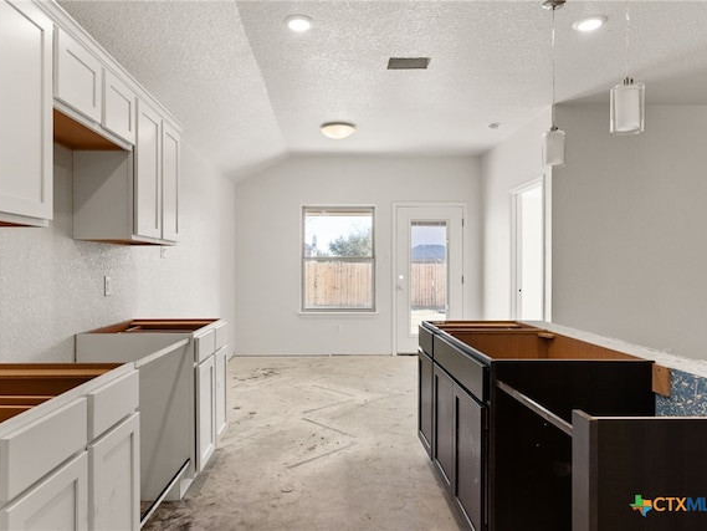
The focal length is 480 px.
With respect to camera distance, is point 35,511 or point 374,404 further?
point 374,404

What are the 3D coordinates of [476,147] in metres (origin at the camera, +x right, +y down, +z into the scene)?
(1.49, -1.43, 5.83)

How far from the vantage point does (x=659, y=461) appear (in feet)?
3.70

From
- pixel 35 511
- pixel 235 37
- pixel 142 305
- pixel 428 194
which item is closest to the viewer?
pixel 35 511

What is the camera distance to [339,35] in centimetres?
286

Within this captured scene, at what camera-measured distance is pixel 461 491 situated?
2.20 metres

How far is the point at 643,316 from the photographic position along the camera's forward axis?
14.0ft

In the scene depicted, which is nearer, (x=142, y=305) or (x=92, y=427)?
(x=92, y=427)

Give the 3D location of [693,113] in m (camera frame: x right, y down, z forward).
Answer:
(3.02, -1.35, 4.32)

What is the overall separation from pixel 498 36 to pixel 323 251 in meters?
3.96

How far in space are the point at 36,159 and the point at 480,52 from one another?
8.74 ft

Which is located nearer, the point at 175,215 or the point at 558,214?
the point at 175,215

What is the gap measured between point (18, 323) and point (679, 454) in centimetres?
230

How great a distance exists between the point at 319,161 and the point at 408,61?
3212 millimetres

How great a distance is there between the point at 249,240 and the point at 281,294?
837 mm

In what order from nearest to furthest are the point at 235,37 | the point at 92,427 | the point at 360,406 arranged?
the point at 92,427 < the point at 235,37 < the point at 360,406

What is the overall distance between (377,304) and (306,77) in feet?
11.5

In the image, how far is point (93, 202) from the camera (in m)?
2.36

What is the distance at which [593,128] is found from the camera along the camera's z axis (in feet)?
13.8

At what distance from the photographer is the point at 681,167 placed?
169 inches

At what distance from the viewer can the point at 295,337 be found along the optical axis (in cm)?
637

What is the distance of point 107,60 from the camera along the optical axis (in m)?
2.04

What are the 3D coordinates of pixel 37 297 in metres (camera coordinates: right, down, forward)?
(-1.40, 0.14, 2.07)
